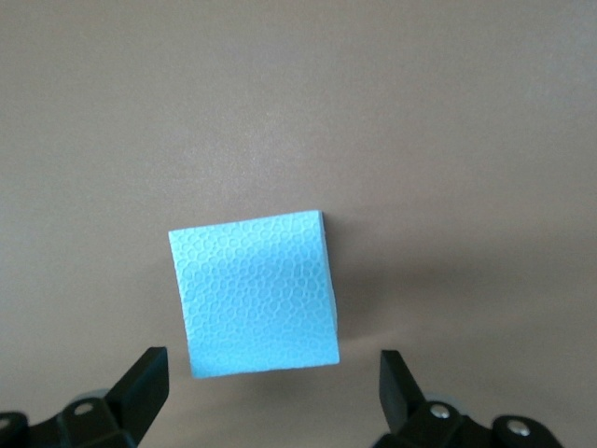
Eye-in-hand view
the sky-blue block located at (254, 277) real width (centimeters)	6
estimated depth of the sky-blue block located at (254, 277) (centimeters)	14
